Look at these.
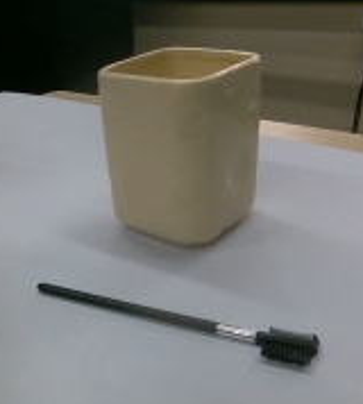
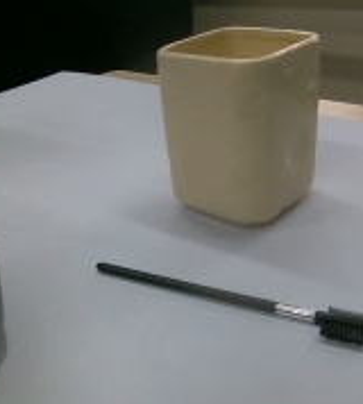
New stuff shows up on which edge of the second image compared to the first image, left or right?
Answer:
left
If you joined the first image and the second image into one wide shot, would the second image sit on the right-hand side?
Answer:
no
